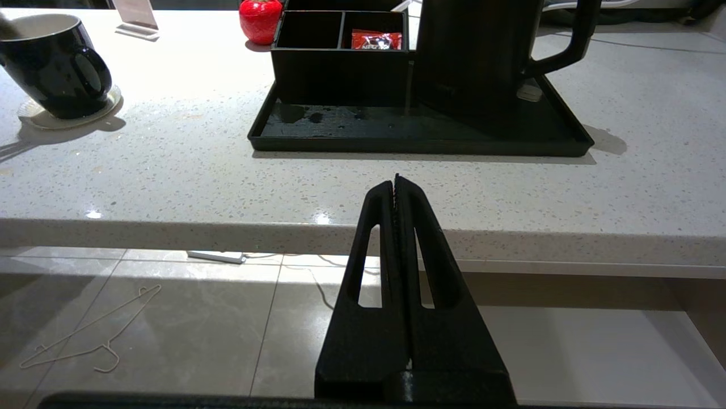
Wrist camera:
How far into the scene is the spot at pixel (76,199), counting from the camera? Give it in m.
Depth: 0.32 metres.
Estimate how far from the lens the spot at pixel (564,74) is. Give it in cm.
It's roughly 50 centimetres from the lens.
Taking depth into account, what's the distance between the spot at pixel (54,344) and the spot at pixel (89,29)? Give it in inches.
My estimate is 36 inches.
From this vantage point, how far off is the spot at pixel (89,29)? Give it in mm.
That's 657 millimetres.
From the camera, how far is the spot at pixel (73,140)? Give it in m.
Roughly 0.39 metres.
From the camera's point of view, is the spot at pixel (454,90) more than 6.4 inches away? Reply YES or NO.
YES
